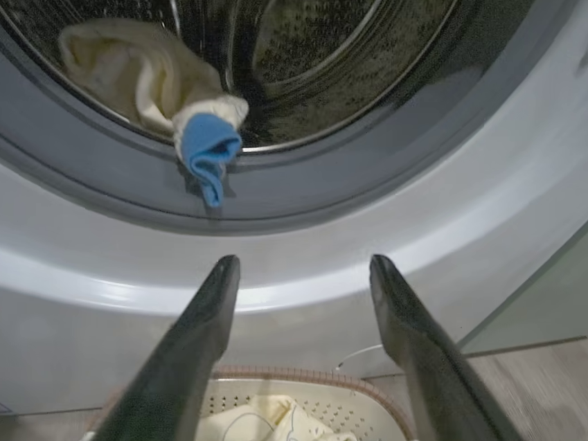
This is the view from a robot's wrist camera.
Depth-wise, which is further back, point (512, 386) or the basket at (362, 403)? Point (512, 386) is the more distant one.
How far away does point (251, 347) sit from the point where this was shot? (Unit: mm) That's 335 millimetres.
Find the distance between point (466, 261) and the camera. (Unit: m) 0.283 metres.
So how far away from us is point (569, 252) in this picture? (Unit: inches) Roughly 11.9 inches from the viewpoint.
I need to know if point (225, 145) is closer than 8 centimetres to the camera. No.
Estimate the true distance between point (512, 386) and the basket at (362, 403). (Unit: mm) Approximately 357 millimetres.
